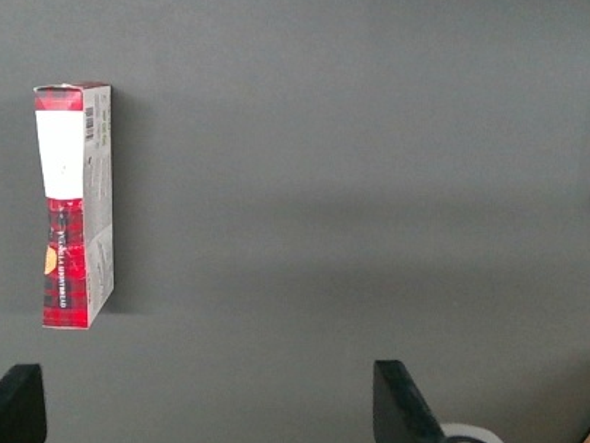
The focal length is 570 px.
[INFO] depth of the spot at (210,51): 501mm
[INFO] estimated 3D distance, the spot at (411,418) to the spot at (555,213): 514mm
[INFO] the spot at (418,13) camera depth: 510mm
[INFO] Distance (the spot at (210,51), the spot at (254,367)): 315mm
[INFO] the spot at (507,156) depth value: 553mm
